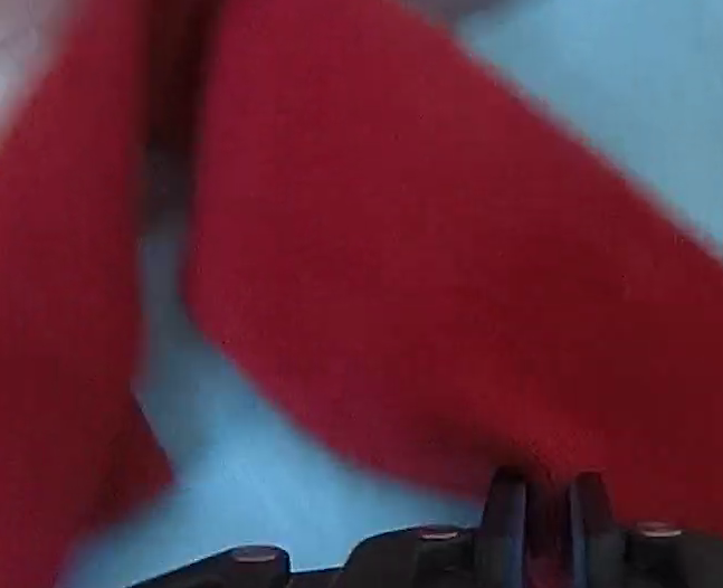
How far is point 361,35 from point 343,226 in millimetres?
48

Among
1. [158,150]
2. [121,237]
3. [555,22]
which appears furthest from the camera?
[555,22]

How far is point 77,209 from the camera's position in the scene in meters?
0.17

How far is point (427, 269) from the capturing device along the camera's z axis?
0.598 feet

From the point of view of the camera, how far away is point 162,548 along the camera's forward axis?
6.52 inches

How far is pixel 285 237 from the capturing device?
0.19m

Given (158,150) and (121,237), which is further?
(158,150)

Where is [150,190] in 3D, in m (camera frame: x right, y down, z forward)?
(-0.055, -0.026, 0.209)

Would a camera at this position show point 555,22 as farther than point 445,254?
Yes

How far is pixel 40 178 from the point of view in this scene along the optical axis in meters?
0.16

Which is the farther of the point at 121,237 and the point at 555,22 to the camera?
the point at 555,22

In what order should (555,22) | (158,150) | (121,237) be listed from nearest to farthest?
(121,237), (158,150), (555,22)

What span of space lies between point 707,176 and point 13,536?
0.746ft

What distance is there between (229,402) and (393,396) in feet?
0.13

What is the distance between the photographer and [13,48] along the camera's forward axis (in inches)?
8.10

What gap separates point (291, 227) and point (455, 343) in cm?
4.5

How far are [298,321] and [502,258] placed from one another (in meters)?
0.05

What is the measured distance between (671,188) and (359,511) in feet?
0.48

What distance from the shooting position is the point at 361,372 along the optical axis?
0.581 ft

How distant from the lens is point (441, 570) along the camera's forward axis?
0.323 feet

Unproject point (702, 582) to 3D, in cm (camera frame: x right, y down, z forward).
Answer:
(3.6, 3.2, 8.1)

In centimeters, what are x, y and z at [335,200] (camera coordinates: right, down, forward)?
(-0.6, -2.1, 18.7)

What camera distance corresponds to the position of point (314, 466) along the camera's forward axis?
0.18 meters
